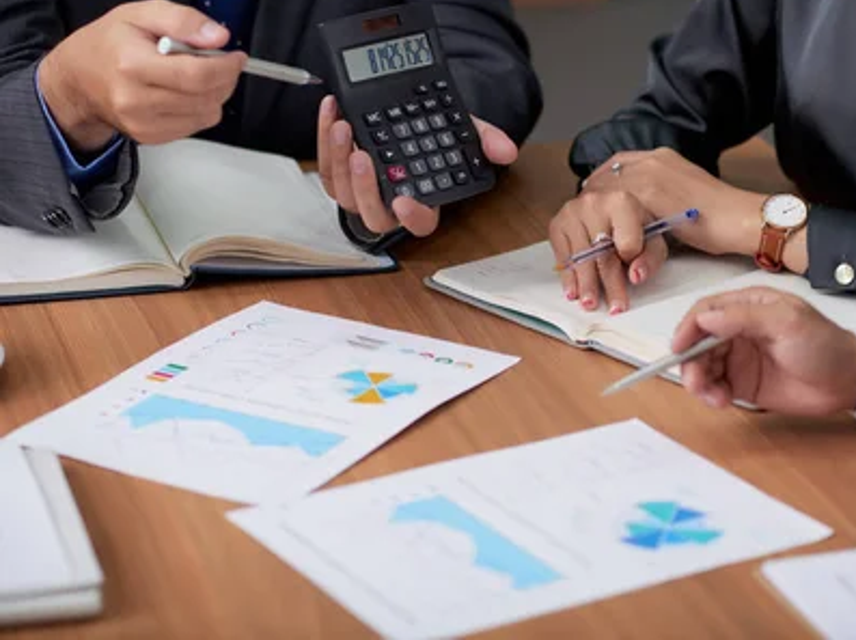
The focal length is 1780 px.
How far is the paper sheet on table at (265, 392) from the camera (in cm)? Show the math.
Edges: (10, 436), (516, 358)
Actual size ≈ 37.3 cm
Size in the image = sqrt((516 - 10)^2 + (436 - 358)^2) = 512 px
Distance = focal length * actual size / size in the image = 1780 * 37.3 / 512 = 129.7 cm
